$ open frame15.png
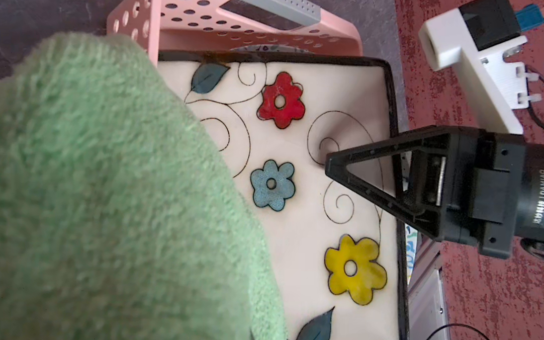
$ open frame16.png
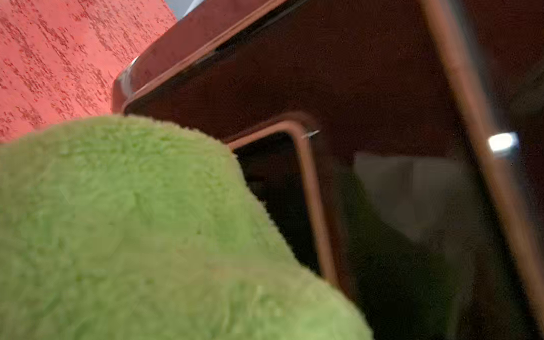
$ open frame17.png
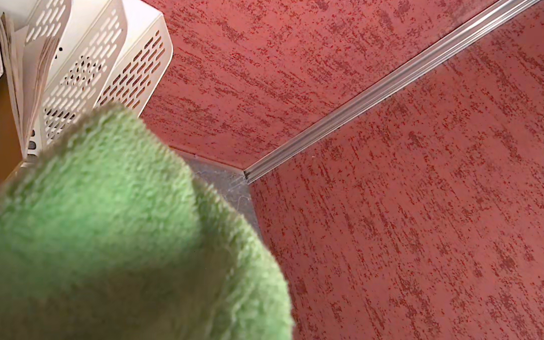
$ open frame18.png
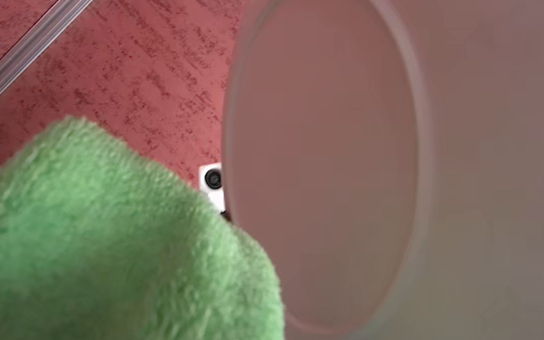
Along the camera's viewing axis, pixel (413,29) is 0.125 m out.
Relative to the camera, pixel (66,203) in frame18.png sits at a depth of 0.058 m.
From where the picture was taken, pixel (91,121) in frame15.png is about 0.054 m away.
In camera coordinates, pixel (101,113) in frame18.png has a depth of 0.681 m.
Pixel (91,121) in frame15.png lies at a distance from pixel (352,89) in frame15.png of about 0.256 m.
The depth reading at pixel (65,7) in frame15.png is 0.189 m.
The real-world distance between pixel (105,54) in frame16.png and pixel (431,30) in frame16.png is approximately 0.653 m.
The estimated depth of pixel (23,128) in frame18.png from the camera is 0.654 m.
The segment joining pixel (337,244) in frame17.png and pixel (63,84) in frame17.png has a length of 0.729 m.
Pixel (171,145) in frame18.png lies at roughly 0.716 m from the camera.
